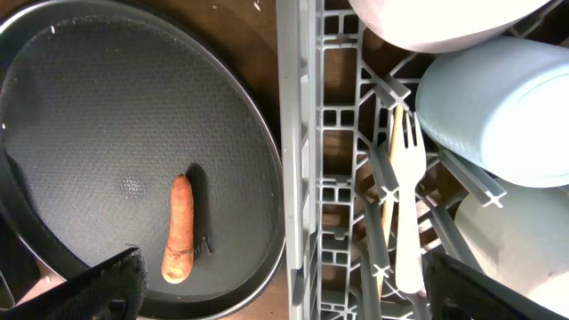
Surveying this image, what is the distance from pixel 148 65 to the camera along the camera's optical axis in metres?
0.260

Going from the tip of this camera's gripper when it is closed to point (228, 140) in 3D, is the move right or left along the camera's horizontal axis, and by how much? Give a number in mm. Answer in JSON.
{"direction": "left", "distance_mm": 50}

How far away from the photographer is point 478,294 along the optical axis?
0.230 ft

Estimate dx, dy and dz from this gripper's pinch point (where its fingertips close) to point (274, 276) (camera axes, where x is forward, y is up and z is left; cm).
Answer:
(20.0, -8.4, 0.8)

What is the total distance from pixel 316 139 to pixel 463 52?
10.0cm

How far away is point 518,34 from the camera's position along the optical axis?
0.178 metres

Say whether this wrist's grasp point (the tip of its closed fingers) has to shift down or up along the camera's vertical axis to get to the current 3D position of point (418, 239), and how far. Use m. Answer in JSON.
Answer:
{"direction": "down", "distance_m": 0.030}

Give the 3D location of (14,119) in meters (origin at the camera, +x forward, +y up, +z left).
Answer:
(0.313, 0.044, 0.293)

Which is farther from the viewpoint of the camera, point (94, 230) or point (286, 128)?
point (94, 230)

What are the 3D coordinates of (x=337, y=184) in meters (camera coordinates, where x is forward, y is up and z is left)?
(0.246, -0.021, -0.047)

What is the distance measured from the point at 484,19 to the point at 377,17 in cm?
4.6

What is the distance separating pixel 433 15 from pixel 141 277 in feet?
0.522

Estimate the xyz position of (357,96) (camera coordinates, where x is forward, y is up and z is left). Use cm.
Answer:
(21.7, 4.7, -5.7)

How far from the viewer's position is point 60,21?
0.259 m

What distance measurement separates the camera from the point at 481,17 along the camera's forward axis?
0.125m

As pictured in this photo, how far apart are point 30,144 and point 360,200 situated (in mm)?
363

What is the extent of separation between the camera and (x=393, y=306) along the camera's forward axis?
29.4 cm

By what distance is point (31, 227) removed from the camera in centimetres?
36.0

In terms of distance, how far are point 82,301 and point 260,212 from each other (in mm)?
225

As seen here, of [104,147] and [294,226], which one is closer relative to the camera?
[294,226]

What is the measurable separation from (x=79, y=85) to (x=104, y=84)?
0.095ft

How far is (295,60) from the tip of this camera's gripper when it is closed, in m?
0.094

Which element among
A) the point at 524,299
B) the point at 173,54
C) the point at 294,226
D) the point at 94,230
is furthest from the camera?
the point at 94,230

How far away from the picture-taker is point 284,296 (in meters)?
0.329

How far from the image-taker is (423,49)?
0.526ft

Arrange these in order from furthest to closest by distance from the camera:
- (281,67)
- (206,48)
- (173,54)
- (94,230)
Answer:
(94,230)
(173,54)
(206,48)
(281,67)
